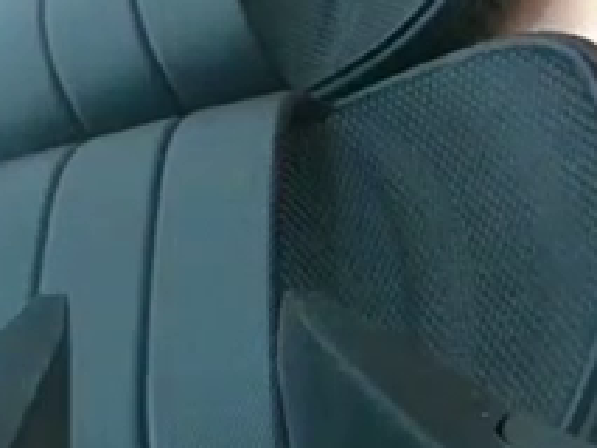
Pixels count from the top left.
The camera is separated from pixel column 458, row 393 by 83 millimetres.
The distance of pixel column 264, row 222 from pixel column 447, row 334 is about 34 millimetres.
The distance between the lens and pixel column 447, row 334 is 156 millimetres.
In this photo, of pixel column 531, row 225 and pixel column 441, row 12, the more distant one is pixel column 441, row 12.
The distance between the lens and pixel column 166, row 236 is 165 millimetres.
